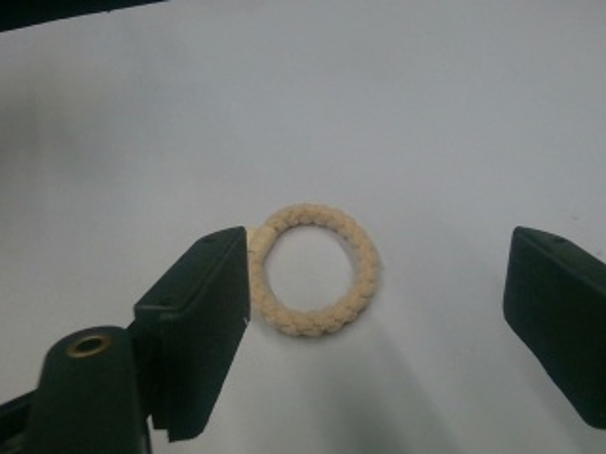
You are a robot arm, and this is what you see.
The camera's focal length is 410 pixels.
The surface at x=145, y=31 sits 33 cm from the camera.
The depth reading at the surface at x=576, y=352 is 7 cm.
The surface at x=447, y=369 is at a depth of 13 cm.
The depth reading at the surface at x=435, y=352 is 14 cm.
